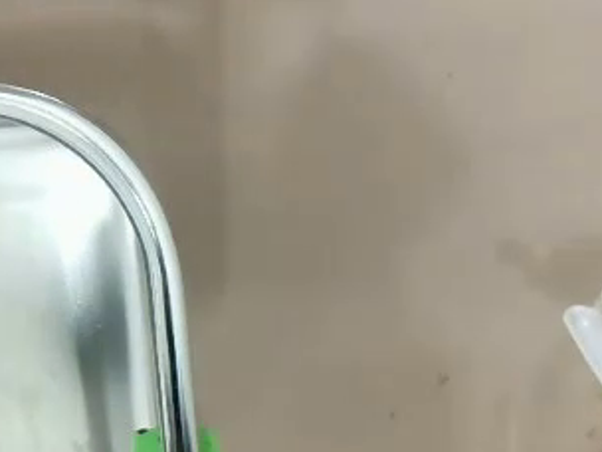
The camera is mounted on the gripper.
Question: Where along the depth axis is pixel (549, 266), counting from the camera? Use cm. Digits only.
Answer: 28.7

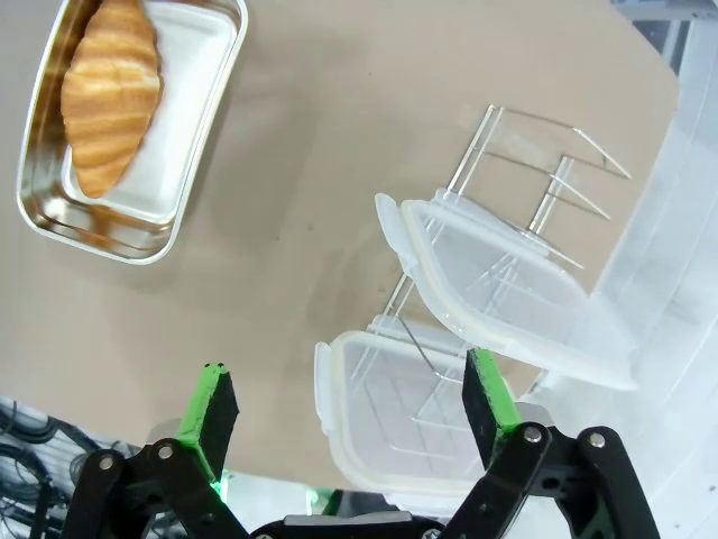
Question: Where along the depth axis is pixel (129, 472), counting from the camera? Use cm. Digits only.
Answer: 8.4

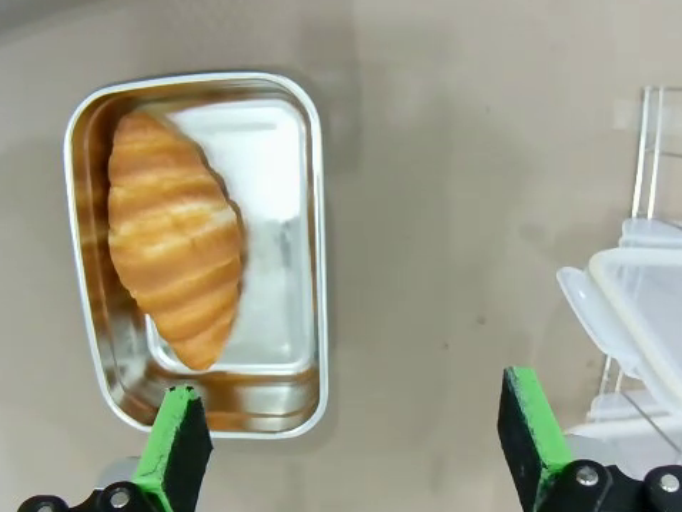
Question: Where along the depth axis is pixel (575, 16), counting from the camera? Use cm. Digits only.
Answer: 25.6

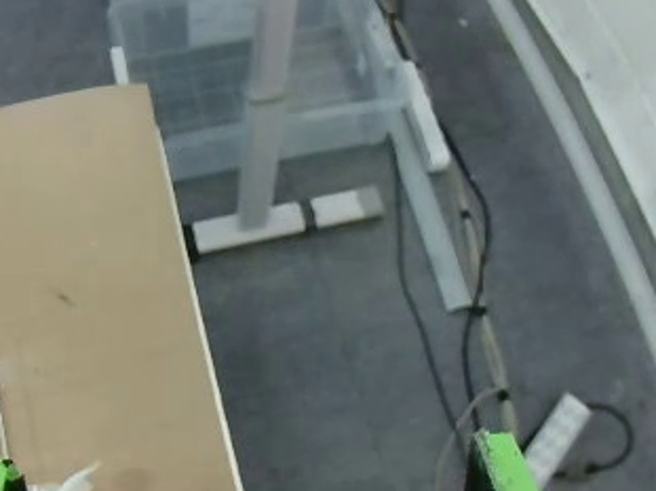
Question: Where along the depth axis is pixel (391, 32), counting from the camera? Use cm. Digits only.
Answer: 189.5

